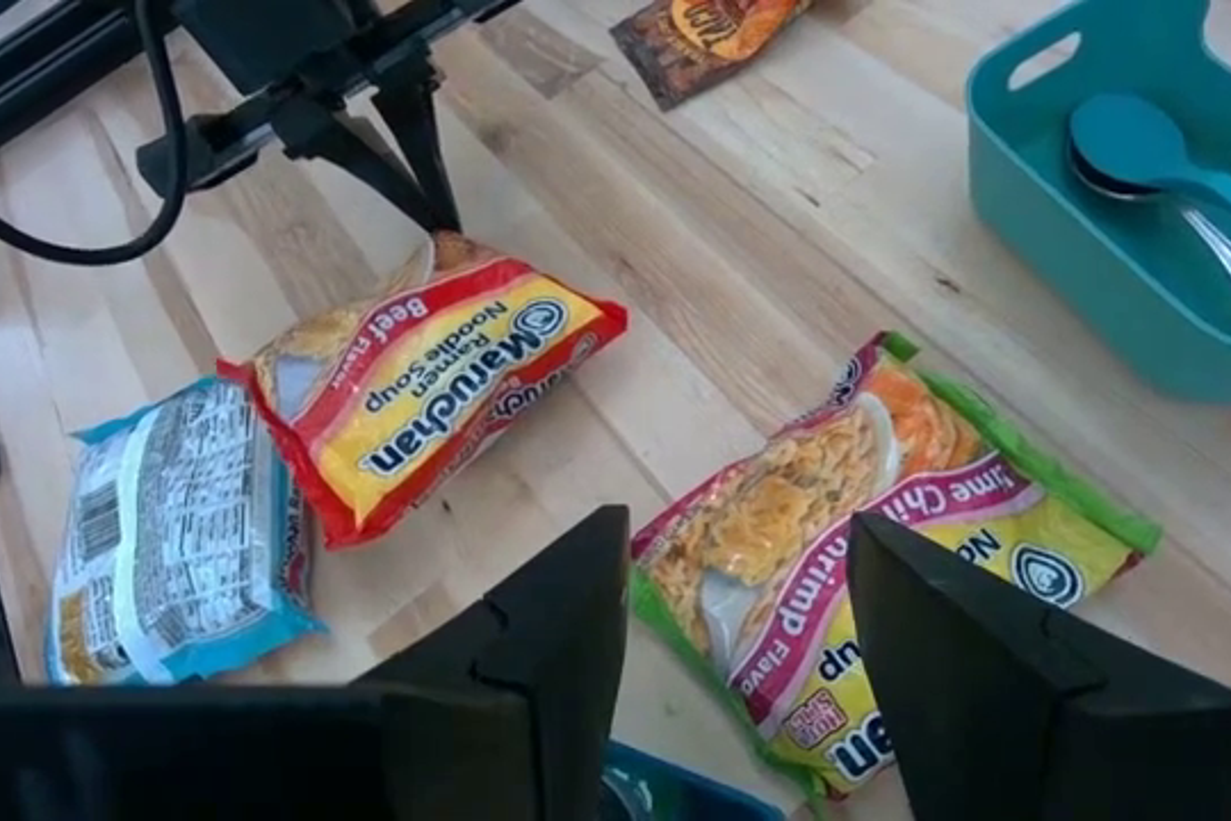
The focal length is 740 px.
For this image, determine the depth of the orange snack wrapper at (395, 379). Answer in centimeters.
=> 29.3 cm
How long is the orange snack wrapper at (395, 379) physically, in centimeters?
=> 12.9 cm
